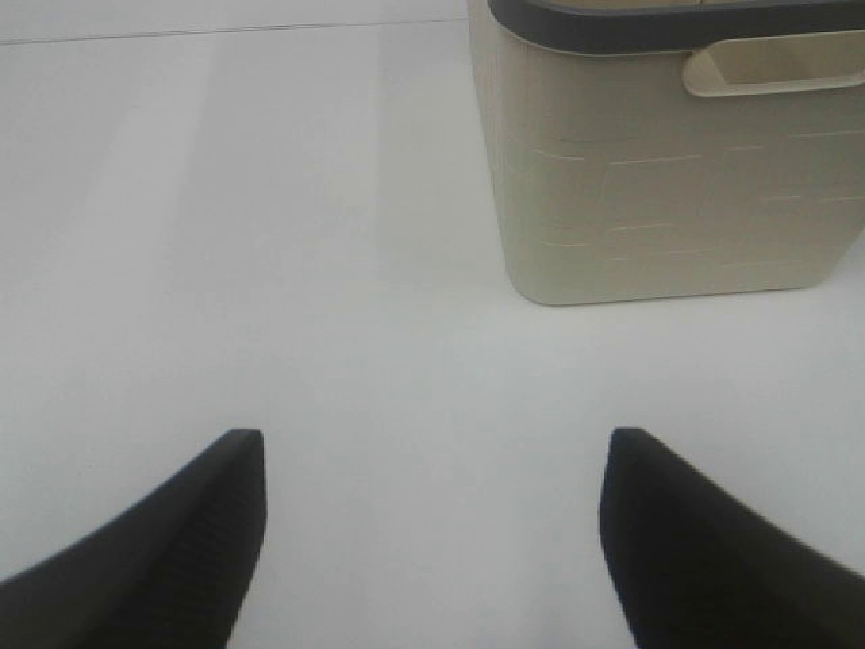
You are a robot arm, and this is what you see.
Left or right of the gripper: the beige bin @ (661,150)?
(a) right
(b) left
(a) right

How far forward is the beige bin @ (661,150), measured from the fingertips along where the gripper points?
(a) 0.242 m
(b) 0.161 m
(a) 0.242 m

